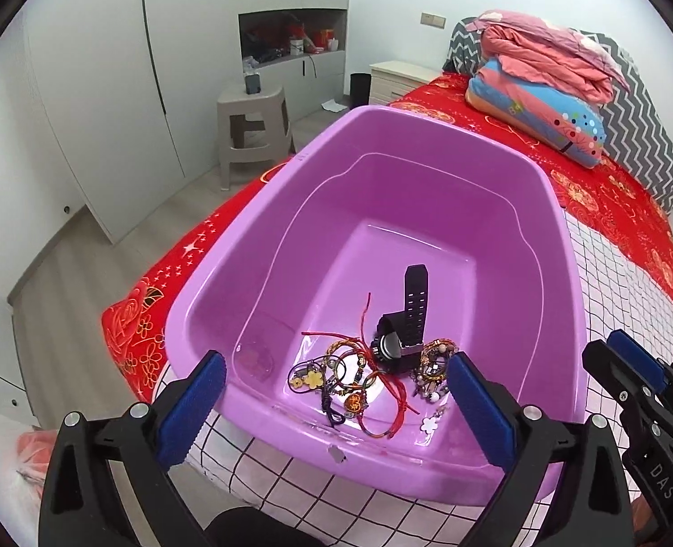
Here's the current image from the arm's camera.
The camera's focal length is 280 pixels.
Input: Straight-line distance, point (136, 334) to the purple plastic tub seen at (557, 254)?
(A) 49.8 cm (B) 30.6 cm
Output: A
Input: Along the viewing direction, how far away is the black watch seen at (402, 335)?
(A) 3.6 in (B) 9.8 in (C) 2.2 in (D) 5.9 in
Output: B
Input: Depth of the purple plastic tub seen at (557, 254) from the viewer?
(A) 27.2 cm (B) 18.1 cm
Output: B
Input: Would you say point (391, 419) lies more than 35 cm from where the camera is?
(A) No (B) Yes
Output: A
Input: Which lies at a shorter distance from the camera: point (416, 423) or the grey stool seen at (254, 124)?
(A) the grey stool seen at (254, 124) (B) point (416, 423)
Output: B
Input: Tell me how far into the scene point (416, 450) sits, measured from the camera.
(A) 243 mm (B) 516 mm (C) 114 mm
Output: A
